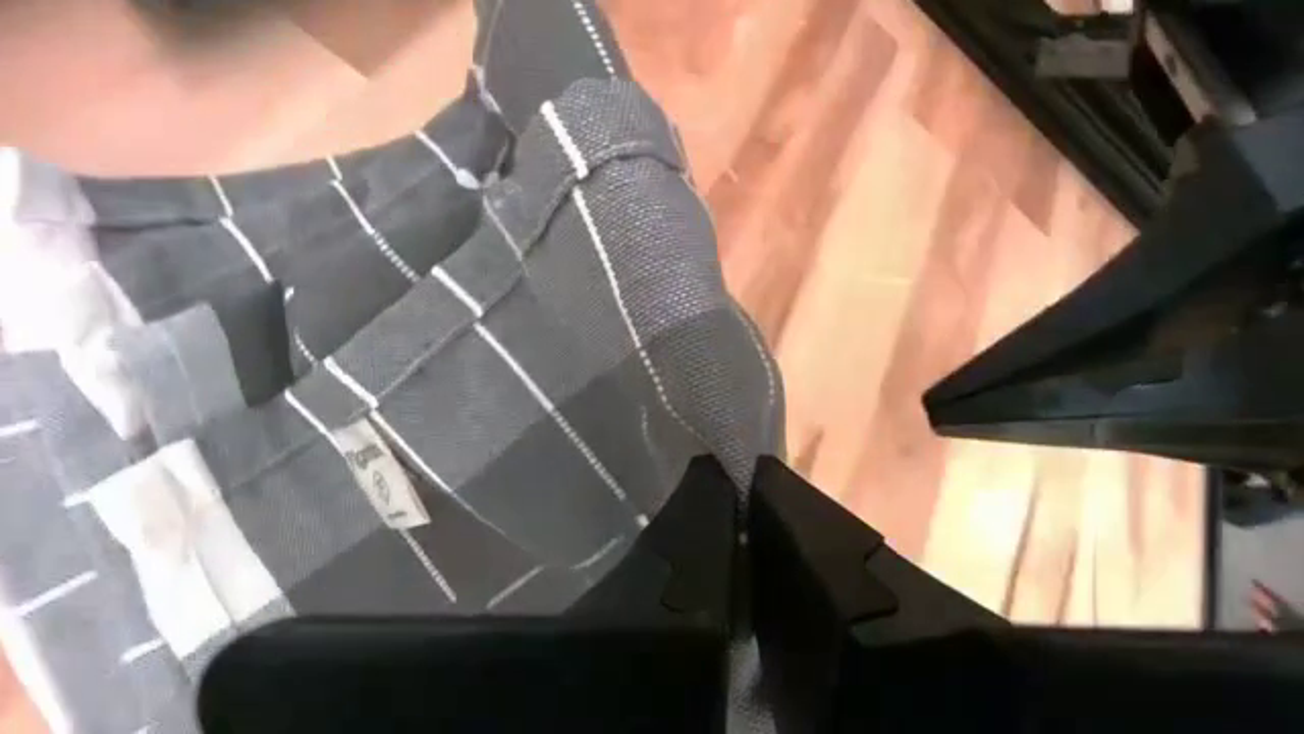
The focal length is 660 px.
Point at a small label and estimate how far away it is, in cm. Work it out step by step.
Position in the image: (382, 484)
Edge pixels: (350, 424), (409, 526)
Apparent size = √((409 - 350)² + (526 - 424)²) = 118 px
Physical size ≈ 3.0 cm
Distance = focal length × physical size / apparent size = 660 × 3.0 / 118 = 16.8 cm
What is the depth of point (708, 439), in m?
0.104
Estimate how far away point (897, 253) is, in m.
0.318
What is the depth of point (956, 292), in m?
0.330
